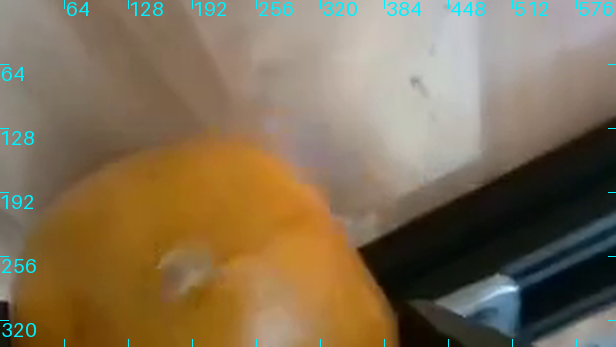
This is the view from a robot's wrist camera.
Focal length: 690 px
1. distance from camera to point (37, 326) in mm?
Measured from the camera, point (37, 326) is 90 millimeters away.
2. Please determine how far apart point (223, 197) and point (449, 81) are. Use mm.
The distance from point (223, 197) to point (449, 81) is 72 millimeters.
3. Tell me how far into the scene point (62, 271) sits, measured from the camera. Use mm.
Point (62, 271) appears at a camera distance of 89 millimeters.
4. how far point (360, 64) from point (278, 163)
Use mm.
Measured point to point, point (360, 64) and point (278, 163) are 35 millimeters apart.
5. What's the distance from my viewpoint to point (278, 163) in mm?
Along the camera's viewing axis, point (278, 163) is 105 millimeters out.
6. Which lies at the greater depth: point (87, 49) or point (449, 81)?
Of point (87, 49) and point (449, 81), the one sitting further away is point (449, 81).
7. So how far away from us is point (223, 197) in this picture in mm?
From where the picture was taken, point (223, 197) is about 93 millimeters away.
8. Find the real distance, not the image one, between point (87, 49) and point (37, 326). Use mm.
The Euclidean distance from point (87, 49) to point (37, 326) measures 41 millimeters.
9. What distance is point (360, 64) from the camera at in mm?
As far as I can tell, point (360, 64) is 132 millimeters from the camera.
